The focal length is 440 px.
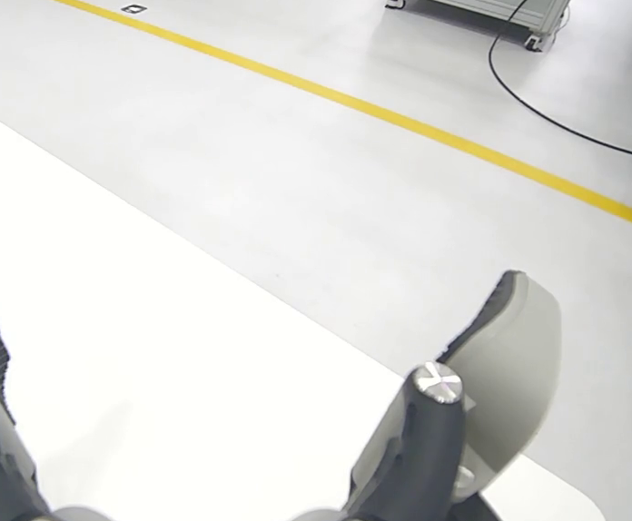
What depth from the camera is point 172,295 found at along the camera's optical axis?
42.0 cm

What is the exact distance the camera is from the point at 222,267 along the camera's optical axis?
45.2 centimetres

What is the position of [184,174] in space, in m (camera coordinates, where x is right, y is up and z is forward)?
(-0.444, 0.295, 1.404)

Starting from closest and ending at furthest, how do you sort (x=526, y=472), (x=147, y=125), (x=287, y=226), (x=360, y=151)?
1. (x=526, y=472)
2. (x=287, y=226)
3. (x=147, y=125)
4. (x=360, y=151)

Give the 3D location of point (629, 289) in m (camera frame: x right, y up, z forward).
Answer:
(0.940, -0.086, 1.470)

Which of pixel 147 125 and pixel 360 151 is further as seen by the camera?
pixel 360 151

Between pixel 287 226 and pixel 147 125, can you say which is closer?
pixel 287 226

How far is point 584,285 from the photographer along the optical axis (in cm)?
144.4

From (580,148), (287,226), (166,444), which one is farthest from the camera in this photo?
(580,148)

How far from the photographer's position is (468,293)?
4.367 feet

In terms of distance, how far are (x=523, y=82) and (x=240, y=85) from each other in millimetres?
1442

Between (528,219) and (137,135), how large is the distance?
4.567ft

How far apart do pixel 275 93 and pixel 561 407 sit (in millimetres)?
1488

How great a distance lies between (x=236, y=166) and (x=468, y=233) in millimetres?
795

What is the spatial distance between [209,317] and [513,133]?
1.893 metres

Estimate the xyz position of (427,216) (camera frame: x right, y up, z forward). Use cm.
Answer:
(35.4, 15.0, 151.8)

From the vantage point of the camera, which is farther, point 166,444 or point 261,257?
point 261,257

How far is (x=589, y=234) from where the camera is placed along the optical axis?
161.1cm

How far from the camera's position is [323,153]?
1.637 m

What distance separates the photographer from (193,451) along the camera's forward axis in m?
0.336

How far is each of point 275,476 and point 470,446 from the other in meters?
0.292

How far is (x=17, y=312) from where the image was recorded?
0.371 meters

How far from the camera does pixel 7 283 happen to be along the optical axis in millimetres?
387
